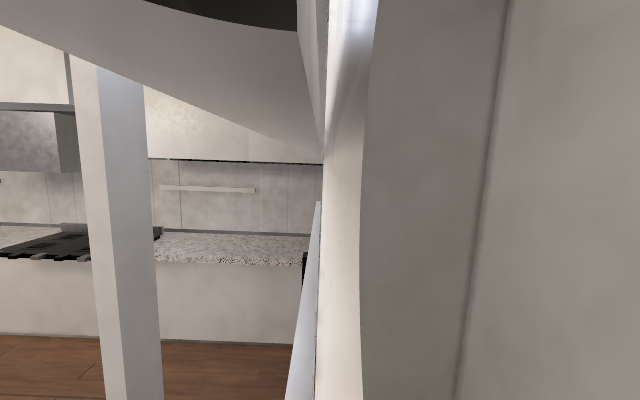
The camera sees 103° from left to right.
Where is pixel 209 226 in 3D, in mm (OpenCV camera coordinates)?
(-1257, 301, 2917)

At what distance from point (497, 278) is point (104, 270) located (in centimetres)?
157.2

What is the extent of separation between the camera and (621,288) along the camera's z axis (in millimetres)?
611

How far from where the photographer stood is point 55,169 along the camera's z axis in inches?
83.14

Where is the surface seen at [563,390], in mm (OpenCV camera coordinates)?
(707, 553, 744)

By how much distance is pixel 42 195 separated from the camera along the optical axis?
2883mm

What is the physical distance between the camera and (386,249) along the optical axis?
1.20 meters

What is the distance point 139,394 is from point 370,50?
170.1cm

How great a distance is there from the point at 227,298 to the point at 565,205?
2428mm

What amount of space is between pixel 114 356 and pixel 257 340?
60.68 inches

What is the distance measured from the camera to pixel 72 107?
2370 mm

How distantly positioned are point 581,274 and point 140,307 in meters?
1.63

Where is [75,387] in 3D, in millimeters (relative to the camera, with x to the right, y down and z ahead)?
(-1868, 1433, 1959)

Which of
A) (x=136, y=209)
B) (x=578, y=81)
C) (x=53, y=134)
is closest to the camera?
(x=578, y=81)

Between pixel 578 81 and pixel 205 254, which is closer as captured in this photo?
pixel 578 81

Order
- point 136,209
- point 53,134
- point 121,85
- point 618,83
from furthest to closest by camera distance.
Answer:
point 53,134, point 136,209, point 121,85, point 618,83

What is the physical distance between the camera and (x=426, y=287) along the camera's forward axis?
122.4cm

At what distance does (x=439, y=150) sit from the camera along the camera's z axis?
1125 millimetres

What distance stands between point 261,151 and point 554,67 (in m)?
1.92

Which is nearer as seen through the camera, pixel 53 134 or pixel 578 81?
pixel 578 81

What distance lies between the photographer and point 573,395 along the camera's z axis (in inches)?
28.16

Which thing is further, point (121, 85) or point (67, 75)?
point (67, 75)

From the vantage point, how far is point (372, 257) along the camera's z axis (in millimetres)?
1204
